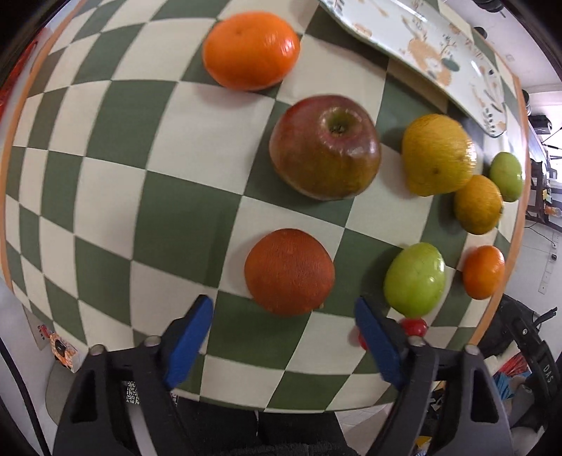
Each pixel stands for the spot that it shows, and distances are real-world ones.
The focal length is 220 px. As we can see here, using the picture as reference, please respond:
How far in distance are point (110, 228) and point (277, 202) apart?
0.141 m

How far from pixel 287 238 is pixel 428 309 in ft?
0.405

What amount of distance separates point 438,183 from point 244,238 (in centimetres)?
14.5

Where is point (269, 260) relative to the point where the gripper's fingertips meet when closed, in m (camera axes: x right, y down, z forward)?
(-0.008, -0.021, 0.004)

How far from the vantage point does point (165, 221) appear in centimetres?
14.1

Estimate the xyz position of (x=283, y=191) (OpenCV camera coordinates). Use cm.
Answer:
(0.1, -3.2, 14.5)

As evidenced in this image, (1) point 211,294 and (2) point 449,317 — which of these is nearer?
(1) point 211,294

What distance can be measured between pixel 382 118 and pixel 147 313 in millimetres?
256

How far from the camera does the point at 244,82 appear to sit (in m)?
0.100

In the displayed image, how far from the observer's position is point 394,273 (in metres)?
0.148

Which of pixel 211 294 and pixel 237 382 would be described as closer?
pixel 211 294

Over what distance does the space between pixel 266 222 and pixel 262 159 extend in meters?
0.044

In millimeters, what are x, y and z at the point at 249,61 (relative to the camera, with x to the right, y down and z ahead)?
(-18, -96, 87)

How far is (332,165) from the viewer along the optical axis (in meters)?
0.101

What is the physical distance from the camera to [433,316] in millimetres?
188

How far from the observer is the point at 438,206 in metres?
0.160

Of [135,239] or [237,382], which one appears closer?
[135,239]

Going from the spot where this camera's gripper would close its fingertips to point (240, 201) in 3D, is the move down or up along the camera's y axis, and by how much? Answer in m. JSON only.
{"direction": "up", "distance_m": 0.060}

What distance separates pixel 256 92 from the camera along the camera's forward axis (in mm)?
127

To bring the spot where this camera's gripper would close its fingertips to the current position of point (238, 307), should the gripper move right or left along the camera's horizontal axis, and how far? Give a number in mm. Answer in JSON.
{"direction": "left", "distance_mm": 34}

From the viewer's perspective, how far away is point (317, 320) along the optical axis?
17.0cm

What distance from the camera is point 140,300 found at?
152mm

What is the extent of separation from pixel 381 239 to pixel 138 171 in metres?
0.196

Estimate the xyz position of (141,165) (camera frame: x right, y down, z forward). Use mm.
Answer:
(-106, -55, 130)

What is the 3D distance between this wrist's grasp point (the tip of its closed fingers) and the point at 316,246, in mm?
38
